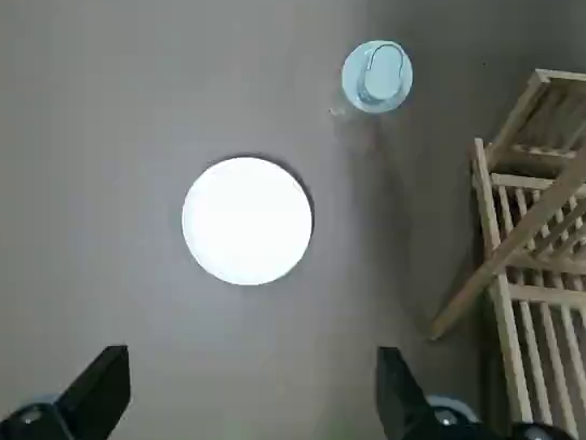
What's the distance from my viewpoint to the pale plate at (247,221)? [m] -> 0.608 m, roughly.
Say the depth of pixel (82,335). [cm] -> I'd say 66.0 cm.
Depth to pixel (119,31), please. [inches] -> Close to 22.5 in.
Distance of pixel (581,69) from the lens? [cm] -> 57.9 cm from the camera.
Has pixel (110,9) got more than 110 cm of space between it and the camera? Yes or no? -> No
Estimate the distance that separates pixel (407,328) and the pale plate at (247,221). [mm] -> It's about 297 mm.
